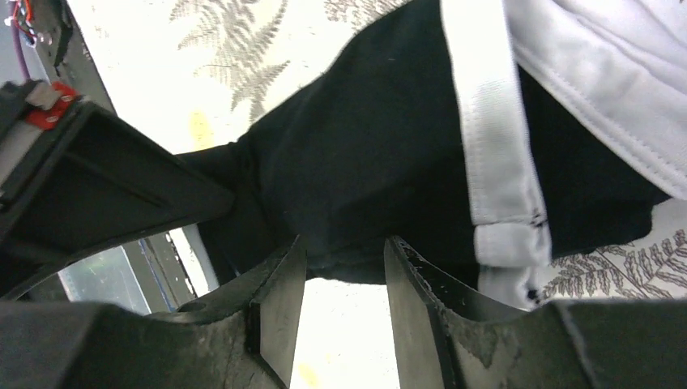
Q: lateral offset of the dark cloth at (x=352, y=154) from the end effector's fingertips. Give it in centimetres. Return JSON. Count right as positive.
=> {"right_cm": 0.3}
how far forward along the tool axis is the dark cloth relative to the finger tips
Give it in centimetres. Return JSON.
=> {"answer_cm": 2.7}
